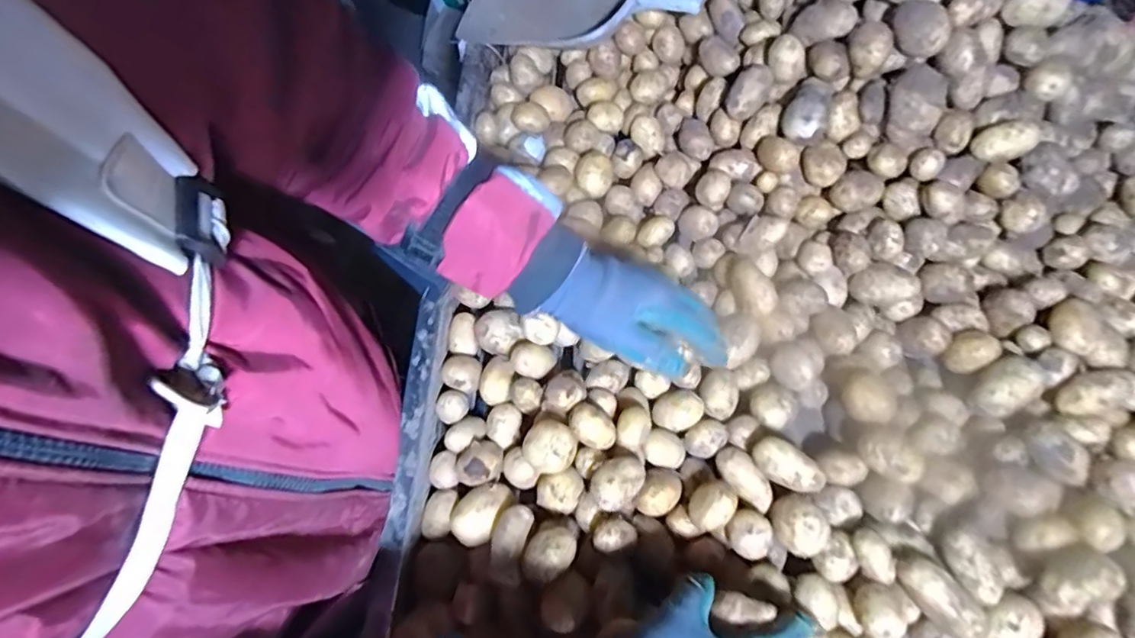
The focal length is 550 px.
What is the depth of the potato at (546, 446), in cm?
49.9
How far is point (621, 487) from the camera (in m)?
0.471
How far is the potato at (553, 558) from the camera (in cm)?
45.8
